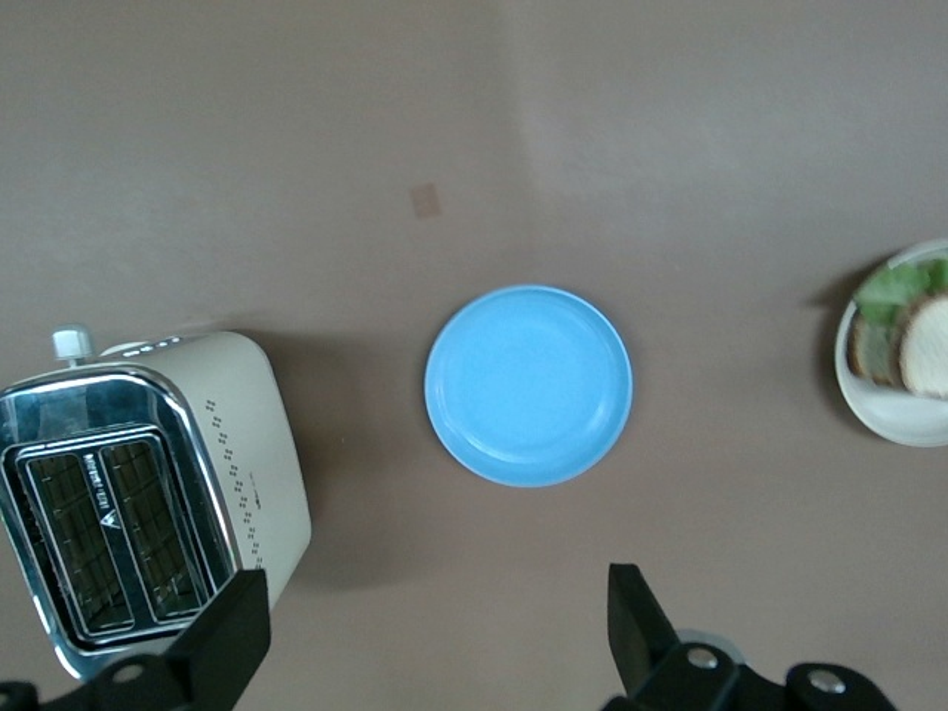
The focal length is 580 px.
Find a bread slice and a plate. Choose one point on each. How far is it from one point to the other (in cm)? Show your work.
Bread slice: pixel (923, 344), depth ≈ 51.5 cm
Plate: pixel (528, 376), depth ≈ 56.4 cm
Gap across the image ≈ 35.6 cm
Depth gap = 56.4 - 51.5 = 4.9 cm
Straight-line distance = √(gap across the image² + depth gap²) = √(35.6² + 4.9²) = 35.9 cm
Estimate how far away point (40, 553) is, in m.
0.406
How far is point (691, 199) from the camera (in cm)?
54.2
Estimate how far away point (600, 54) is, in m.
0.516
